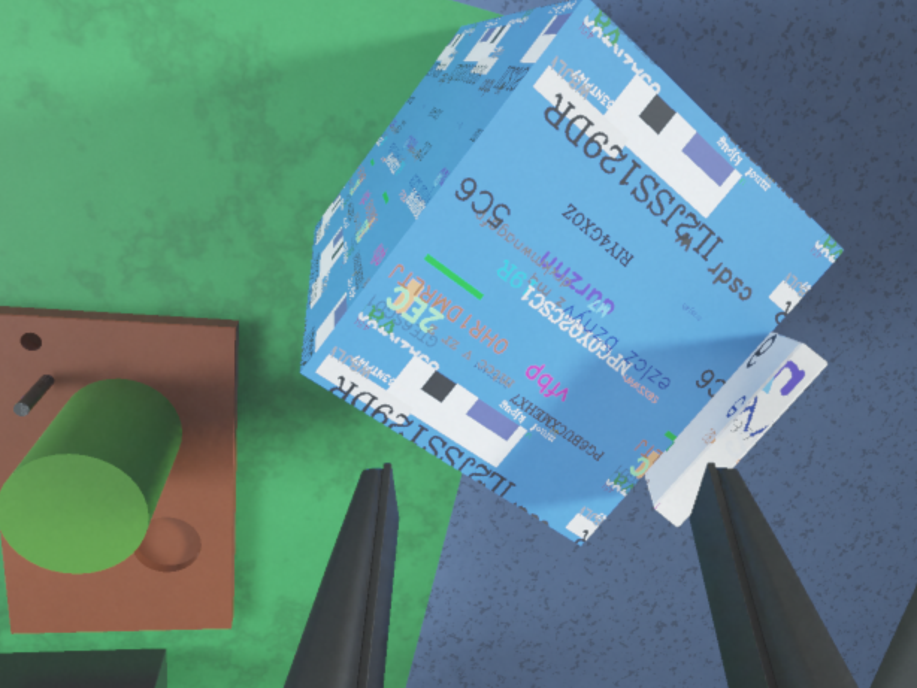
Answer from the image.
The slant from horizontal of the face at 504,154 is 0°.
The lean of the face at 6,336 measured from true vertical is 90°.
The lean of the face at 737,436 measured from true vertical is 67°.
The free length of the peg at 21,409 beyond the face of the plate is 3 cm.
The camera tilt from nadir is 22°.
